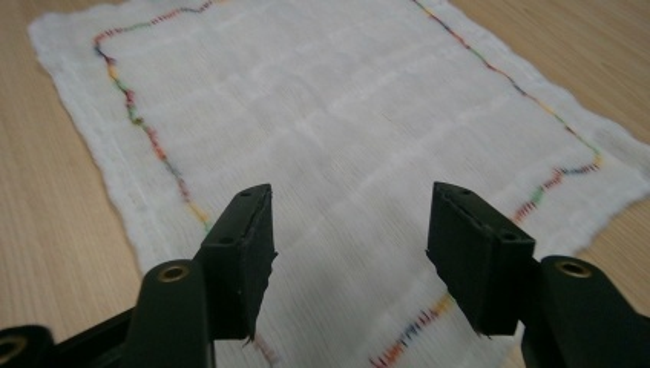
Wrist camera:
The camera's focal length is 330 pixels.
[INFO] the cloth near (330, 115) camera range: 187 millimetres
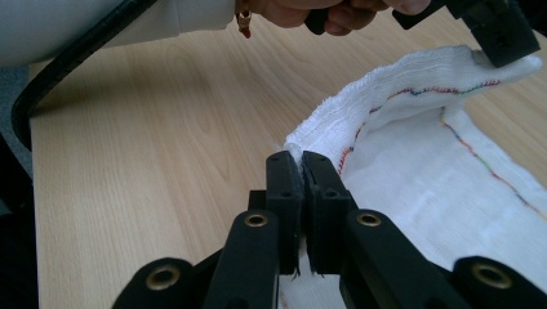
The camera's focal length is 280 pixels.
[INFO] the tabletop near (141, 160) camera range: 215 millimetres
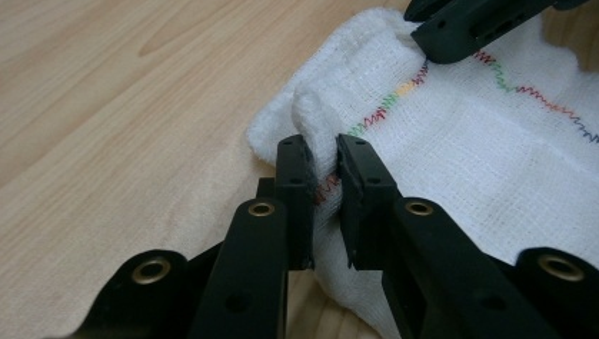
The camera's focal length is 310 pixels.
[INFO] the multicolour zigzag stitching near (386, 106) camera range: 117 millimetres
